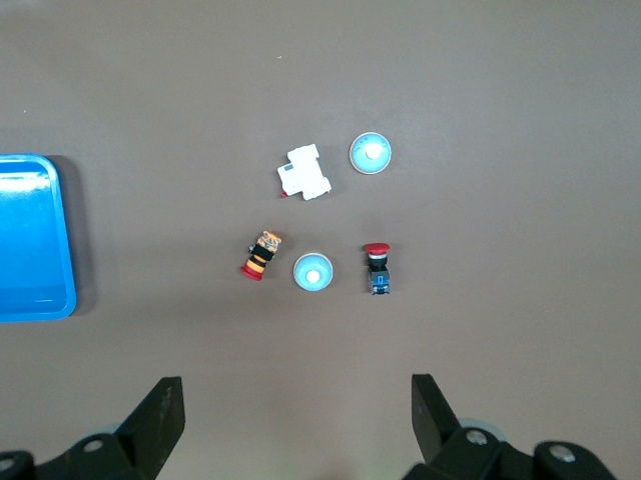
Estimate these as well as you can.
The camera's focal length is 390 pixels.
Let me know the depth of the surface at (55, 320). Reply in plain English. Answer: The estimated depth of the surface at (55, 320) from the camera is 65.1 cm.
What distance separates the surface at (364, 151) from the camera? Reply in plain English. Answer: In camera coordinates, the surface at (364, 151) has a depth of 58.0 cm.
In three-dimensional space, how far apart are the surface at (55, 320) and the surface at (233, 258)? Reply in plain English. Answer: distance from the surface at (55, 320) to the surface at (233, 258) is roughly 32.5 cm
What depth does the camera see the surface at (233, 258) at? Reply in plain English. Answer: Along the camera's viewing axis, the surface at (233, 258) is 63.9 cm out.
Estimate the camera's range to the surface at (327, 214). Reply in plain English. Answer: Relative to the camera, the surface at (327, 214) sits at a depth of 63.0 cm.
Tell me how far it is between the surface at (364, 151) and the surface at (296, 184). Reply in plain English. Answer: From the surface at (364, 151) to the surface at (296, 184) it is 11.2 cm.
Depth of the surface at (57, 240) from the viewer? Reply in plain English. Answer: The distance from the camera to the surface at (57, 240) comes out to 62.7 cm.
